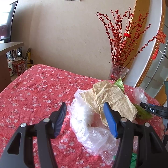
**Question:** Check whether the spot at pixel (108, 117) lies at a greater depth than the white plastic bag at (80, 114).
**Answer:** Nope

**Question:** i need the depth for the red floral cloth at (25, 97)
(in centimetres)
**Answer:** The estimated depth of the red floral cloth at (25, 97) from the camera is 18.5 cm.

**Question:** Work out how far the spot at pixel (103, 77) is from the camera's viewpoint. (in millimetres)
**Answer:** Relative to the camera, the spot at pixel (103, 77) sits at a depth of 906 mm.

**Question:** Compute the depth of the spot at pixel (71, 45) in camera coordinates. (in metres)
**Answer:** The depth of the spot at pixel (71, 45) is 0.747 m.

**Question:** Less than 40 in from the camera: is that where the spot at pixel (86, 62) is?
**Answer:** Yep

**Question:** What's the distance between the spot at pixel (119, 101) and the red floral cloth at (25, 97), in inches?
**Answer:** Between the spot at pixel (119, 101) and the red floral cloth at (25, 97), the distance is 9.7 in.

